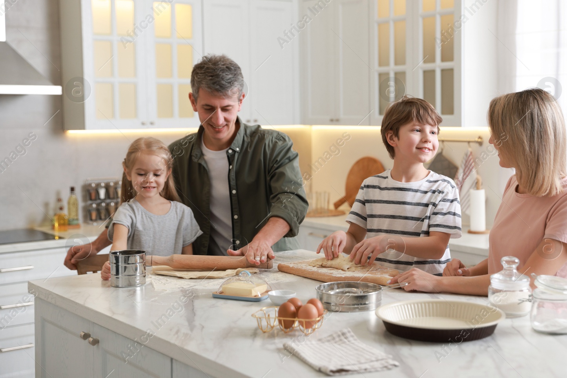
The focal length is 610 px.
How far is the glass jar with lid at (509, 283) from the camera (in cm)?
132.1
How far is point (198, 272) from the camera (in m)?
1.790
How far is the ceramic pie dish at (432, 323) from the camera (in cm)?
127.8
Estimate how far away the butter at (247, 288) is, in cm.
153.7
